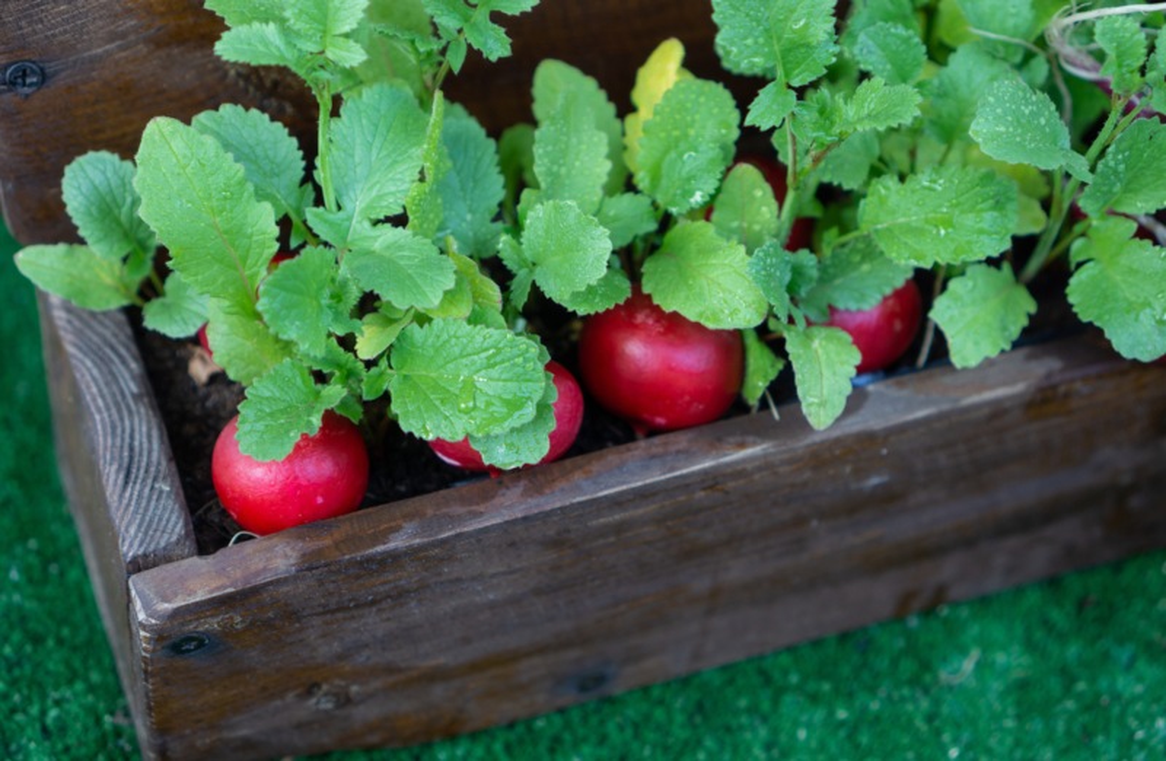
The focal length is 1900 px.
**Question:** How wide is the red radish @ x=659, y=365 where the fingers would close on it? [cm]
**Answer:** 4.2

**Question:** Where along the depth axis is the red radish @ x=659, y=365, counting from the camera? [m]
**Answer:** 0.476

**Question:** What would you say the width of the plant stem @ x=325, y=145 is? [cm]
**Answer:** 0.3

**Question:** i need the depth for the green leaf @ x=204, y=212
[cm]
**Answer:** 44.7

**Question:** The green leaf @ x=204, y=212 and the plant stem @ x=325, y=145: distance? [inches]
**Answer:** 1.3

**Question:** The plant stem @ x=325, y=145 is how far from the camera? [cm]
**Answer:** 45.0

